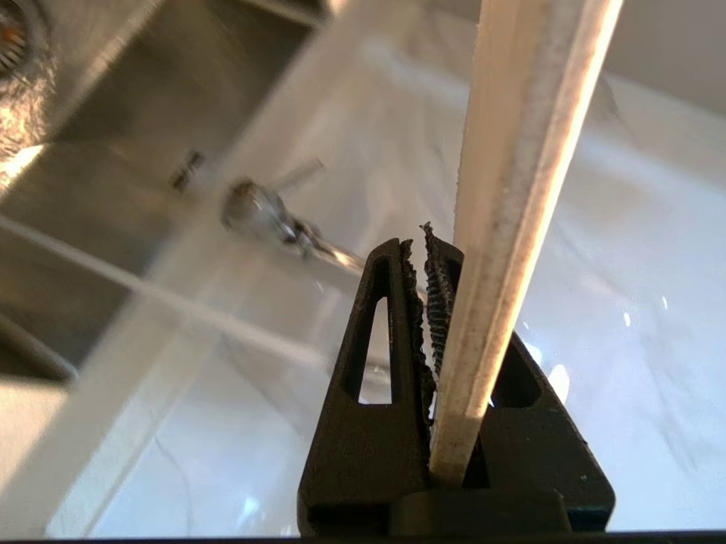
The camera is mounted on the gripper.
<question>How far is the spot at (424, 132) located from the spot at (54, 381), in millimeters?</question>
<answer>578</answer>
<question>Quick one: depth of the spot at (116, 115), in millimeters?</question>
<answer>583</answer>
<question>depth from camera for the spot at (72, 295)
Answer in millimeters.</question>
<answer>522</answer>
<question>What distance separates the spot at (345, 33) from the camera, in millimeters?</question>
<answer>678</answer>
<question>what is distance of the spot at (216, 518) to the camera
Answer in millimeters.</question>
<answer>556</answer>
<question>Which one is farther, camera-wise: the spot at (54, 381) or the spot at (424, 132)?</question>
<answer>spot at (424, 132)</answer>
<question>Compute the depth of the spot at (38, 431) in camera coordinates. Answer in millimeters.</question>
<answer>473</answer>
